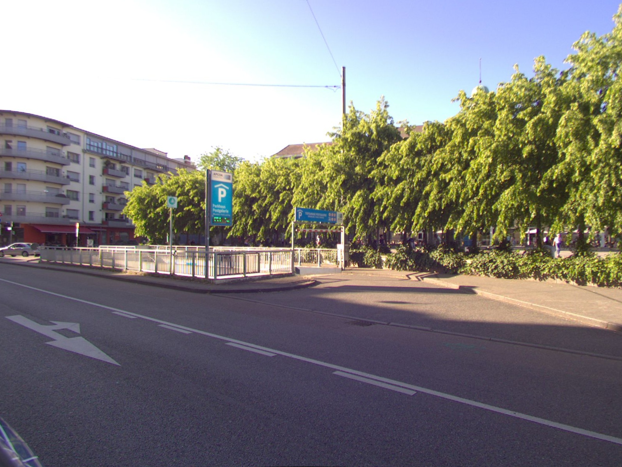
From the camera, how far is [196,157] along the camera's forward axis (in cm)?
5182

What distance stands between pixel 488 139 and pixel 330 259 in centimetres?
1175

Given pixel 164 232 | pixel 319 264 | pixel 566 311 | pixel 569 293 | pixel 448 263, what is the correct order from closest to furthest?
pixel 566 311 → pixel 569 293 → pixel 448 263 → pixel 319 264 → pixel 164 232

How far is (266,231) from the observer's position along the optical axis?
27.9m

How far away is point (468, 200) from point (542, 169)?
2.73 meters

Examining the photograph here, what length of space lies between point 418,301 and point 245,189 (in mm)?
22102

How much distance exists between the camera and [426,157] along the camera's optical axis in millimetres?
16710

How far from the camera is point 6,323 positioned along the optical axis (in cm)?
696

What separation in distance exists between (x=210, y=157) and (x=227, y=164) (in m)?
5.24

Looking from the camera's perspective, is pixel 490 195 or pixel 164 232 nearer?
pixel 490 195

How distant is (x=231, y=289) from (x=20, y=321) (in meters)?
5.72

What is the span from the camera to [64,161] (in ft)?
182

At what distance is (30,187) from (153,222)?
30.3 metres

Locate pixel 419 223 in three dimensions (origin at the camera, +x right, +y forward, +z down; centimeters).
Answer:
(483, 1728, -43)

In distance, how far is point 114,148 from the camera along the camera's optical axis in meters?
66.3

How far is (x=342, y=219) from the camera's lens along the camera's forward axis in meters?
19.3

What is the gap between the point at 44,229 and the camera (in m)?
52.9

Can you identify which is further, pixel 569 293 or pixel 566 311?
pixel 569 293

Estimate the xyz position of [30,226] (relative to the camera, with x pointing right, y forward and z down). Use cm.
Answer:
(-3772, 5169, -94)

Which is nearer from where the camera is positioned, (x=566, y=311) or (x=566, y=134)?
(x=566, y=311)

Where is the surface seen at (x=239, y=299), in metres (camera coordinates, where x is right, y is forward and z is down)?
(-2.03, 10.98, 1.80)

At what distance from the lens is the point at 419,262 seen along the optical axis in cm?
1738

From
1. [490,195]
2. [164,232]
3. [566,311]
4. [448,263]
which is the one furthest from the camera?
[164,232]
